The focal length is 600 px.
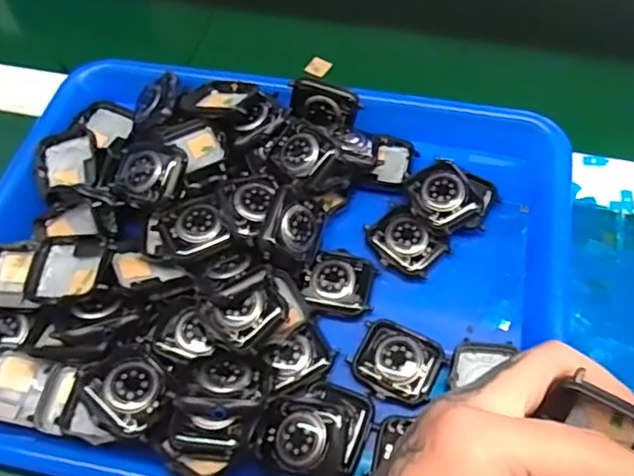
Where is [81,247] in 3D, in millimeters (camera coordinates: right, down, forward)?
(-128, 4, 347)

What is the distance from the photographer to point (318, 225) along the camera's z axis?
346 millimetres

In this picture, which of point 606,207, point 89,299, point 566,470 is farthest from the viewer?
point 606,207

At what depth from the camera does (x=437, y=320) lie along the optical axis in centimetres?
33.0

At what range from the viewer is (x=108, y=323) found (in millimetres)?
323

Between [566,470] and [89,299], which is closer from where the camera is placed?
[566,470]

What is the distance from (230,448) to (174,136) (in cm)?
18.7

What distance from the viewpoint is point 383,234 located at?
35.0 centimetres

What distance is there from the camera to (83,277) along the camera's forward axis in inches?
13.28

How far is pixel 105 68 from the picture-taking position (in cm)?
41.7

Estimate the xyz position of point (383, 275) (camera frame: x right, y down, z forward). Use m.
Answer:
(0.039, 0.021, 0.344)

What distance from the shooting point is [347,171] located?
0.354 metres

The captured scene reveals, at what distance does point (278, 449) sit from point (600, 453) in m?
0.155

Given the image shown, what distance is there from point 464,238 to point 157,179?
7.11 inches

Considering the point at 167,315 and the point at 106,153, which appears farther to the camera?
the point at 106,153

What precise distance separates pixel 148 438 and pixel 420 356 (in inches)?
5.38

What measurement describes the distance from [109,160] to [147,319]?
0.103 m

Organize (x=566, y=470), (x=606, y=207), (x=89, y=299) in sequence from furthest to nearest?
(x=606, y=207)
(x=89, y=299)
(x=566, y=470)

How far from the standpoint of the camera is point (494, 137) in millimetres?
363

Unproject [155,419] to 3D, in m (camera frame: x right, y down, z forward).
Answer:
(-0.075, 0.085, 0.298)

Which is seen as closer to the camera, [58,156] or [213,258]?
[213,258]

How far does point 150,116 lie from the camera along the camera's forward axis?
38.2cm

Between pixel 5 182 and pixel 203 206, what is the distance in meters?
0.125
